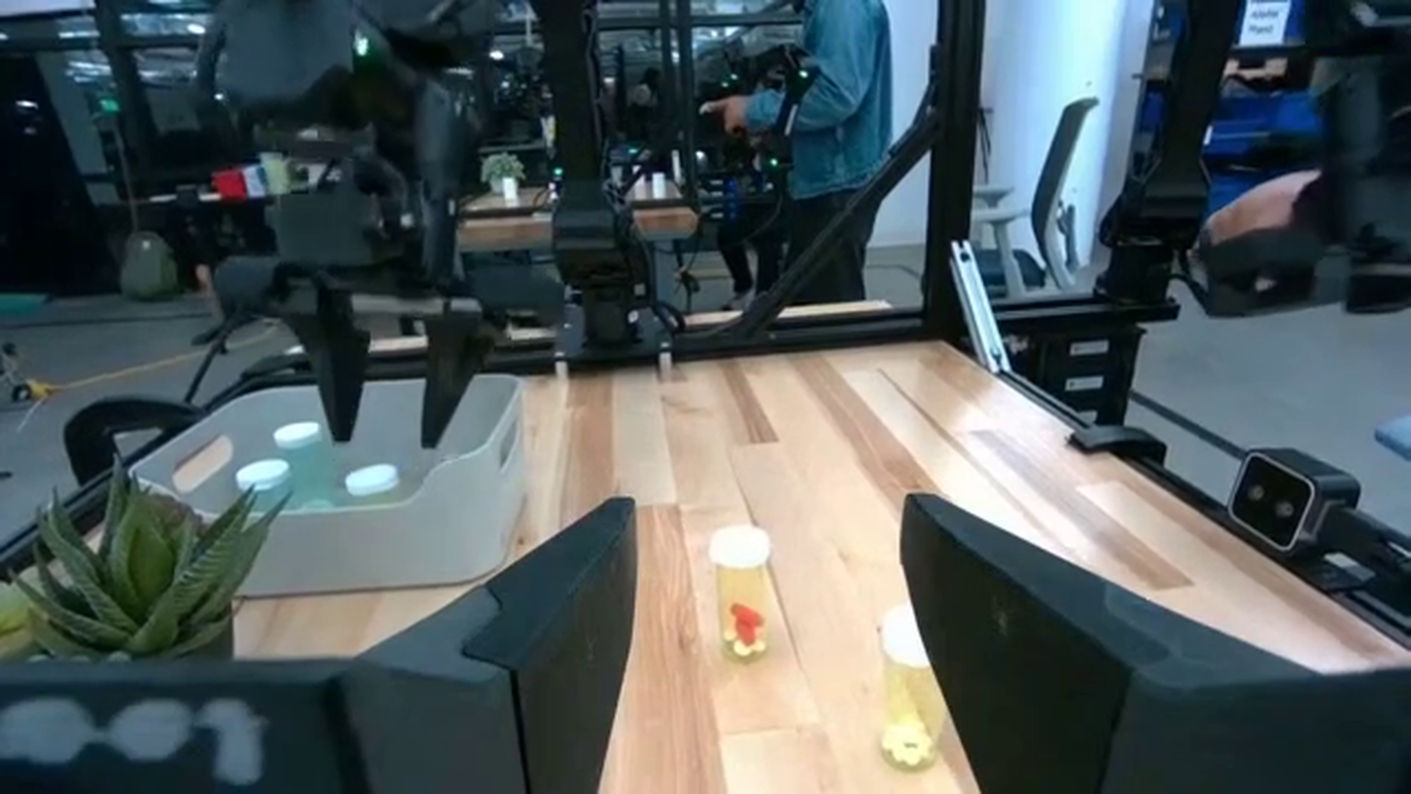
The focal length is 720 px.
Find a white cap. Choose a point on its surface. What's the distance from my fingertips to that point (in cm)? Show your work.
Where the fingertips would meet: at (776, 528), depth ≈ 11.0 cm
White cap: at (741, 541), depth ≈ 32.4 cm
Forward = object depth - fingertip depth = 32.4 - 11.0 = 21.4 cm
Right of the fingertips ≈ 0.4 cm
Down from the fingertips ≈ 4.4 cm
Distance = sqrt(forward^2 + right^2 + down^2) = sqrt(21.4^2 + 0.4^2 + 4.4^2) = 21.9 cm
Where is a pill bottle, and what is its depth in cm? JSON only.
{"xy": [913, 724], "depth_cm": 29.1}
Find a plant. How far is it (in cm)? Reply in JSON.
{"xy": [135, 598], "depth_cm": 27.7}
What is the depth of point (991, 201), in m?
3.185
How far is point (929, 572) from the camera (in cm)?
9.4
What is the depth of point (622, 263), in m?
0.665
